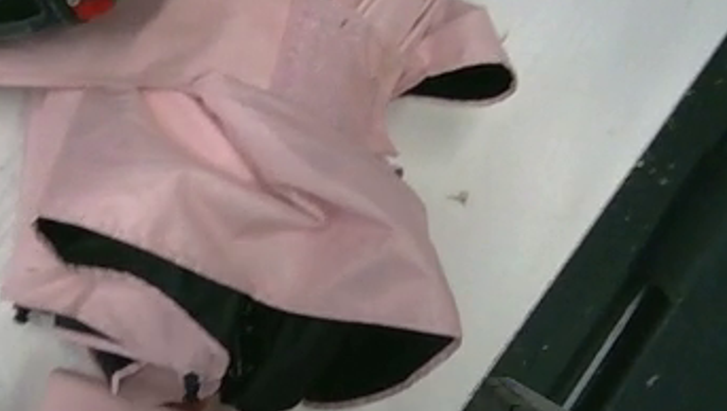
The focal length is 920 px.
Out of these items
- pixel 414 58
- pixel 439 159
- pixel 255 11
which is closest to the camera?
pixel 255 11

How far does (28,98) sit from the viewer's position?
232 mm

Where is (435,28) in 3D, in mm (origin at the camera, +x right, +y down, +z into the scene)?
(16, -42, 228)

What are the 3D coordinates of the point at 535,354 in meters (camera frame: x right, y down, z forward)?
(0.049, 0.044, 0.276)

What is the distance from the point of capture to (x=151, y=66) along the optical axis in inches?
7.63

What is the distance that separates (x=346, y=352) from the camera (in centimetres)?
20.1

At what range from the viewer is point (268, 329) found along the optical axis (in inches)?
7.52

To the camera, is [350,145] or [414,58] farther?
[414,58]

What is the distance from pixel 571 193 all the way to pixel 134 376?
0.15m

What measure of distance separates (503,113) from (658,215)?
0.205 feet

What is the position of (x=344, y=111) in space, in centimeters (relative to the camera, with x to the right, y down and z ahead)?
(-0.5, -2.0, 20.6)

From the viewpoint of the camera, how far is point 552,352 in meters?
0.28

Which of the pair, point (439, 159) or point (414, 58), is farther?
point (439, 159)

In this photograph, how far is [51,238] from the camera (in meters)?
0.18

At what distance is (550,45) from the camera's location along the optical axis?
0.961 feet

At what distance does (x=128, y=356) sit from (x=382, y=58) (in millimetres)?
89

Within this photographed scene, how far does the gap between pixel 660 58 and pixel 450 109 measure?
0.08 meters

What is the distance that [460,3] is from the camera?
0.23m

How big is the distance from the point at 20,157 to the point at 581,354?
0.566 ft

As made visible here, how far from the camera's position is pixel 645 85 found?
30.3cm

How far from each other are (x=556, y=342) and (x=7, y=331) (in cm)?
15.8

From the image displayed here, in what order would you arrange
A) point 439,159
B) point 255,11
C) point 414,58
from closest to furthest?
point 255,11
point 414,58
point 439,159
